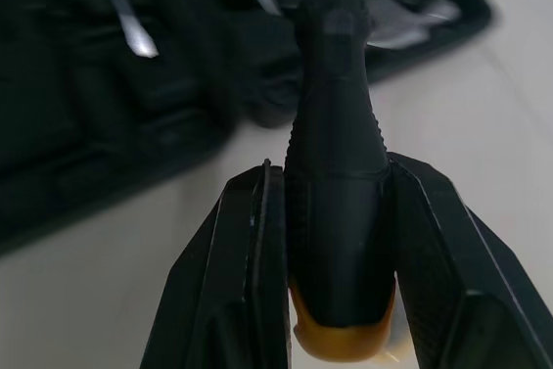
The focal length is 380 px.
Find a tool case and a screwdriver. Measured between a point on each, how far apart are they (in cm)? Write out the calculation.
Tool case: pixel (88, 120), depth ≈ 16.7 cm
Screwdriver: pixel (341, 267), depth ≈ 7.4 cm
Gap across the image ≈ 10.5 cm
Depth gap = 16.7 - 7.4 = 9.3 cm
Total distance = sqrt(gap across the image^2 + depth gap^2) = sqrt(10.5^2 + 9.3^2) = 14.0 cm
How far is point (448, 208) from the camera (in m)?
0.07
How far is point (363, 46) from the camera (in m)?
0.10
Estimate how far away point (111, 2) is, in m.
0.19
